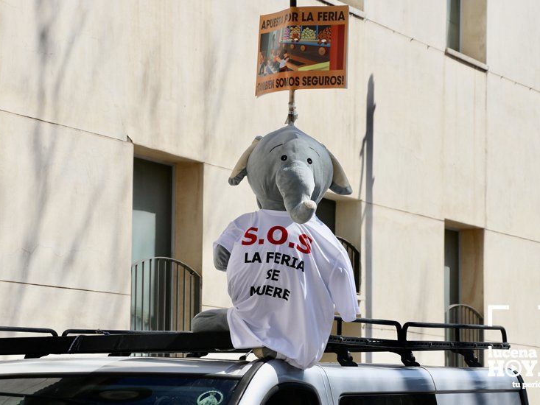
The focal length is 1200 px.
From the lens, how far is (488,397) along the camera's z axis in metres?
5.60

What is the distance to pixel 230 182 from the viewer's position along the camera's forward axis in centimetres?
624

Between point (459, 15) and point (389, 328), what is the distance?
192 inches

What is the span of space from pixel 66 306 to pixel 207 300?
1793mm

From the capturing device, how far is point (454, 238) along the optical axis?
634 inches

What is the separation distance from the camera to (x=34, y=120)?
388 inches

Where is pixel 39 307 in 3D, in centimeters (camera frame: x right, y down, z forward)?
(-190, 87, 986)

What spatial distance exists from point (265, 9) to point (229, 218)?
229cm

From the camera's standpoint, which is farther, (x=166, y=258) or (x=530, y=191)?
(x=530, y=191)

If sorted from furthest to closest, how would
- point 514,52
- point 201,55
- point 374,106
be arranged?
1. point 514,52
2. point 374,106
3. point 201,55

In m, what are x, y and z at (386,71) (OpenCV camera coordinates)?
(1.38, -1.56, 14.21)

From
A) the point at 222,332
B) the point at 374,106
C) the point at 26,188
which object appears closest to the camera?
the point at 222,332

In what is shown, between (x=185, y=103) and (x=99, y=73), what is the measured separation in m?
1.13

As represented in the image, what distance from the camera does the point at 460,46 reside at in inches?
644

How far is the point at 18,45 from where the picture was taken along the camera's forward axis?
970cm

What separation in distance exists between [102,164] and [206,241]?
1485 millimetres

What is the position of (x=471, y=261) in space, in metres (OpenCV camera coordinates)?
(2.68, 0.79, 15.96)

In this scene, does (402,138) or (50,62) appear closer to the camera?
(50,62)

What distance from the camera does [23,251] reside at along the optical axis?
9.73m

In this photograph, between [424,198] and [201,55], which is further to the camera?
[424,198]

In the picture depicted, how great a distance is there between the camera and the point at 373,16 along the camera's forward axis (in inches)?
553

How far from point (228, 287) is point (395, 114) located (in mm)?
9367

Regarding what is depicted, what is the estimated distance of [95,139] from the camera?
34.2 feet
